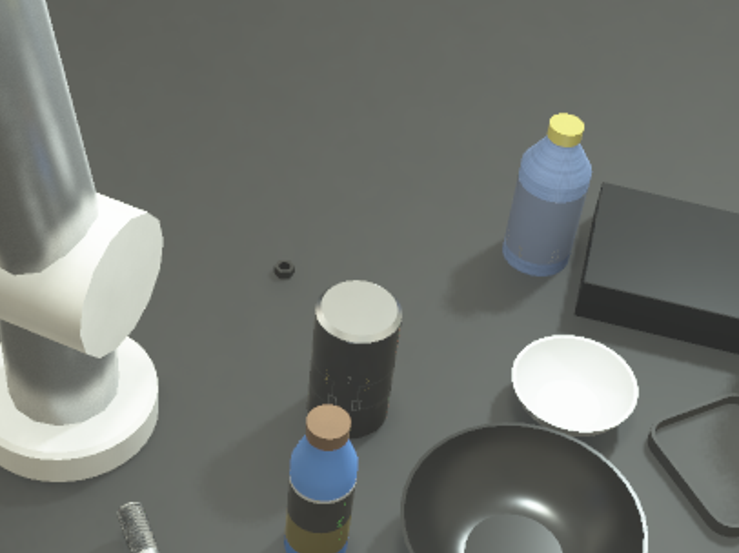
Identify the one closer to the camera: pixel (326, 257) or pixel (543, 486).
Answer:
Pixel (543, 486).
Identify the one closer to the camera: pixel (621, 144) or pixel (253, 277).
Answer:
Pixel (253, 277).
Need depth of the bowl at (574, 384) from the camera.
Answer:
1.138 m.
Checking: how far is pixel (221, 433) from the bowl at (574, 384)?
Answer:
0.302 m.
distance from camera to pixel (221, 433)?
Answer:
1.073 m.
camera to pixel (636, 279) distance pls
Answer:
1.181 m.
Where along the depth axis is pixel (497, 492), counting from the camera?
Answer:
1.043 m.
